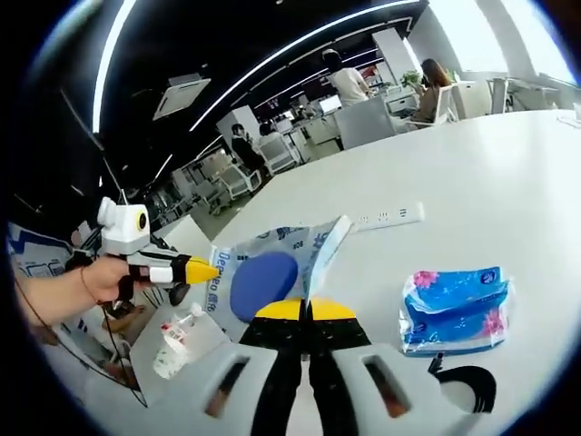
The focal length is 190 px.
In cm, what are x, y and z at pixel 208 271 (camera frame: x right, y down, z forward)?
(-12.4, 7.9, 22.4)

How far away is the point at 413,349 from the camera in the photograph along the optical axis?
0.448 feet

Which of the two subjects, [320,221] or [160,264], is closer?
[160,264]

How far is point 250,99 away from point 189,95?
3.202 m

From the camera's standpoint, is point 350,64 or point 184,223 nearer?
point 184,223

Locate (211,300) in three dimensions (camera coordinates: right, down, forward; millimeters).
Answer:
(-120, 119, 217)

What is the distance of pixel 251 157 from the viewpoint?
3.232 metres

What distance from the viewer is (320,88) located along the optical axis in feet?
8.933

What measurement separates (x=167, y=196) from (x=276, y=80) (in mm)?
4826

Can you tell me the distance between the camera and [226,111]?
17.300 ft

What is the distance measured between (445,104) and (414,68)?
4.337 m

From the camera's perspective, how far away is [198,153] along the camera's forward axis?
5248 mm

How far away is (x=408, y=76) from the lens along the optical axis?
7.382 feet

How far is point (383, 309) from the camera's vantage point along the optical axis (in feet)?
0.678

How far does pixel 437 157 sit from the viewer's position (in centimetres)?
42.8

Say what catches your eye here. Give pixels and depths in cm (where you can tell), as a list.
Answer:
- blue tissue pack (454, 309)
- black cable (481, 380)
- small plastic bottle (172, 350)
- white power strip (389, 216): 34.9 cm

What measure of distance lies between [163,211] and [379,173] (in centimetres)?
584.9

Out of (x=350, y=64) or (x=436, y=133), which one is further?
(x=350, y=64)
